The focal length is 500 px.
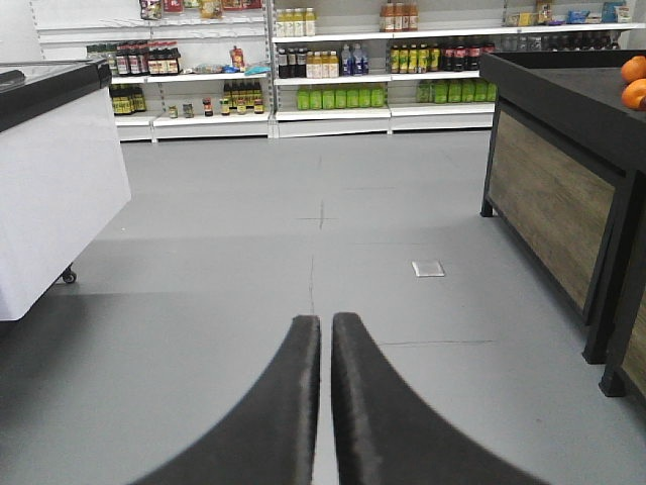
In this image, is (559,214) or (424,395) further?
(559,214)

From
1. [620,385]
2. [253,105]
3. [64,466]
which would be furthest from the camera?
[253,105]

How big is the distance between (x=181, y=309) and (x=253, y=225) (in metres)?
0.734

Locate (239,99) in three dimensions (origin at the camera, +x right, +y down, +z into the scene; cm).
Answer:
(-63.9, -100.4, 395.7)

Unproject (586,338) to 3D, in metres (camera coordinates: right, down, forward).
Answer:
(0.833, 0.352, 1.577)

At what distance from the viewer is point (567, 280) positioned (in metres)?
1.597

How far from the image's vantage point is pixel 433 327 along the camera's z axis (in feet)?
5.479

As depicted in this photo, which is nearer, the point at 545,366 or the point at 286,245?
the point at 545,366

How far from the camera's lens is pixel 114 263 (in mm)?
2172

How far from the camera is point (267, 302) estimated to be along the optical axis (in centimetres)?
184.7

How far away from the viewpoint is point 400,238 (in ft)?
7.490

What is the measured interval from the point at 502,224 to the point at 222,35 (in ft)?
9.081

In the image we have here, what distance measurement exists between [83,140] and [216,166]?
5.865 ft

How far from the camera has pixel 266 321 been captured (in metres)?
1.737

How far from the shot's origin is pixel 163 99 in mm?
4159

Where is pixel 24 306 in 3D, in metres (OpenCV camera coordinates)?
(-0.740, 0.201, 1.265)

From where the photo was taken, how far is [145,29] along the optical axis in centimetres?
399.0

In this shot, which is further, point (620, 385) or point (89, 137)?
point (89, 137)

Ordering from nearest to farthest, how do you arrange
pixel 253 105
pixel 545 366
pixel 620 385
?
pixel 620 385 → pixel 545 366 → pixel 253 105

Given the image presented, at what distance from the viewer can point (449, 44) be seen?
12.807ft

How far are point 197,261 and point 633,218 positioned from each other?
160.0 cm

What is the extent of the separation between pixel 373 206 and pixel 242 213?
2.264ft

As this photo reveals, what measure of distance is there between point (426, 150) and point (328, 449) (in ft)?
8.557
